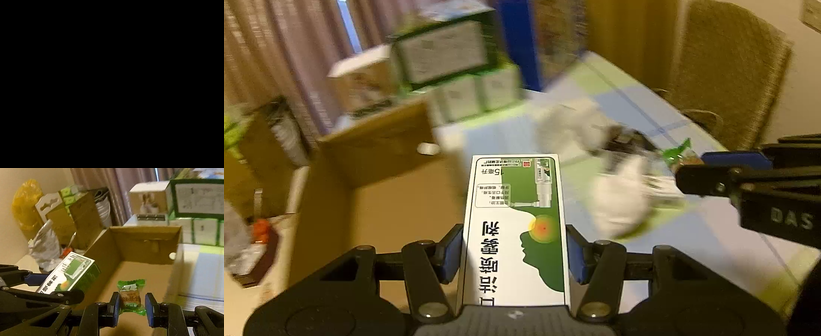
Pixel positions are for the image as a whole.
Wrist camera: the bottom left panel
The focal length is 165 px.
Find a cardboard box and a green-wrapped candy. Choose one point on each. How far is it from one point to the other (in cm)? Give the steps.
Cardboard box: at (111, 250), depth: about 49.1 cm
Green-wrapped candy: at (131, 296), depth: about 14.2 cm
Difference across the image: about 8.4 cm
Depth difference = 49.1 - 14.2 = 34.9 cm
Total distance = sqrt(difference across the image^2 + depth difference^2) = sqrt(8.4^2 + 34.9^2) = 35.9 cm
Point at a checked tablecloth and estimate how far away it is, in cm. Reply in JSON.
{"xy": [220, 272], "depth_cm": 40.9}
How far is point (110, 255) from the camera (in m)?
0.492
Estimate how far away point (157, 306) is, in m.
0.102
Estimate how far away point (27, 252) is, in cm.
150.2
